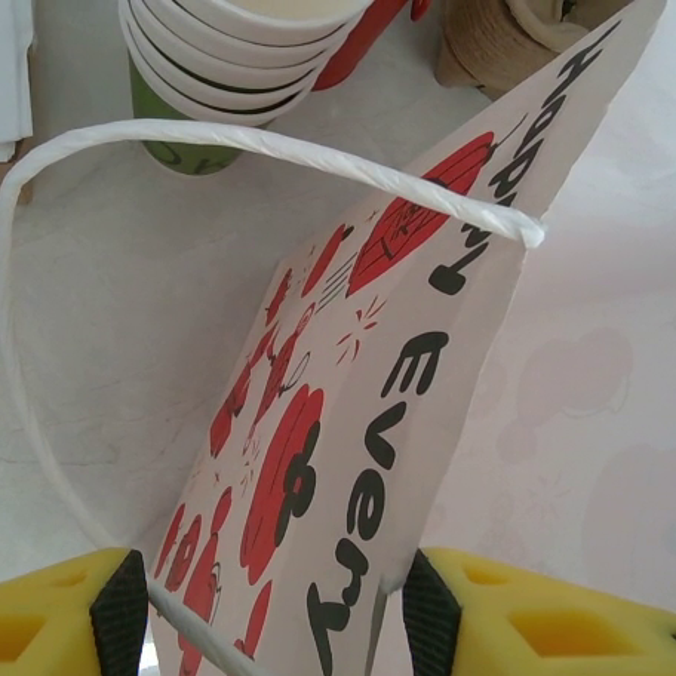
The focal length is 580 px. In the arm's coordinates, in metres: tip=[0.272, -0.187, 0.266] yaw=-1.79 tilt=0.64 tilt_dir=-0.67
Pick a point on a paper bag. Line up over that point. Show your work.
Paper bag: at (398, 372)
Going straight down, the gripper lands at: (135, 467)
Error right in the picture ≈ 0.030 m
Error up in the picture ≈ 0.035 m
Picture right, in the arm's axes = (cos(yaw), sin(yaw)) = (cos(-1.79), sin(-1.79)) = (-0.217, -0.976)
Picture up, in the arm's axes = (-sin(yaw), cos(yaw)) = (0.976, -0.217)
Move = error right × picture right + error up × picture up = 0.030 × (-0.217, -0.976) + 0.035 × (0.976, -0.217) = (0.028, -0.037) m
New position = tip + move = (0.272, -0.187) + (0.028, -0.037) = (0.300, -0.224) m
Distance to move = √(0.028² + (-0.037)²) = 0.046 m
Lined up to begin with (within 0.02 m)? 0.046 ≥ 0.02, so no
